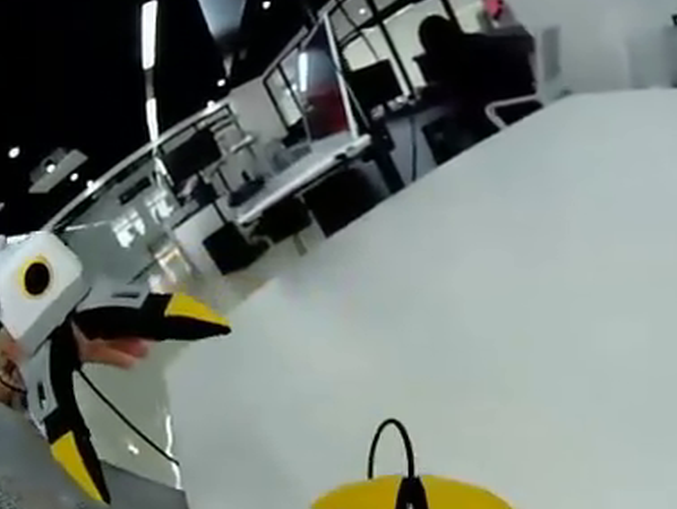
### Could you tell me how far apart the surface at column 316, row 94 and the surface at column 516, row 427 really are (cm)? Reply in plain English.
74.9 cm

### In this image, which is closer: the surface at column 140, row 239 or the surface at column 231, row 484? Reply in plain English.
The surface at column 231, row 484 sits closer.

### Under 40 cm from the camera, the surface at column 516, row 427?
Yep.

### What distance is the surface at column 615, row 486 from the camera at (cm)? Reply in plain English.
Somewhere near 11.4 cm.

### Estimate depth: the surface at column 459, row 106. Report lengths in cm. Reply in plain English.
Roughly 189.1 cm from the viewpoint.

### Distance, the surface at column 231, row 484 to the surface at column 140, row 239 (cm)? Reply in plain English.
About 512.0 cm.

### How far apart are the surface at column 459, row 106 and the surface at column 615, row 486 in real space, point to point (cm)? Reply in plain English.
Close to 206.8 cm.

